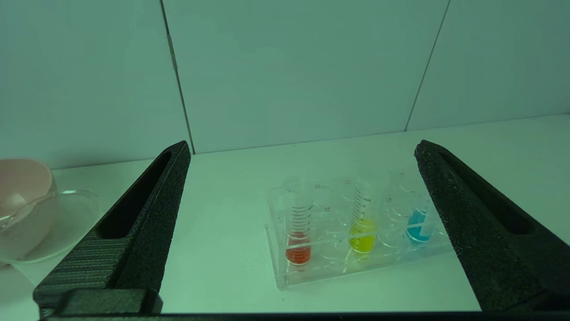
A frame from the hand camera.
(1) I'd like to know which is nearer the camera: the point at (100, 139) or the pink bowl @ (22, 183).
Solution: the pink bowl @ (22, 183)
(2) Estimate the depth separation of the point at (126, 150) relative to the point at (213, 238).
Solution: 9.1 centimetres
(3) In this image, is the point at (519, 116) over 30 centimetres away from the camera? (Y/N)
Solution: Y
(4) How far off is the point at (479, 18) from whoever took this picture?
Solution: 45.2 centimetres
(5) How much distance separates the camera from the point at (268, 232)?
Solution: 38.2 centimetres
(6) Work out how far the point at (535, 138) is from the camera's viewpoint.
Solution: 56.2 centimetres
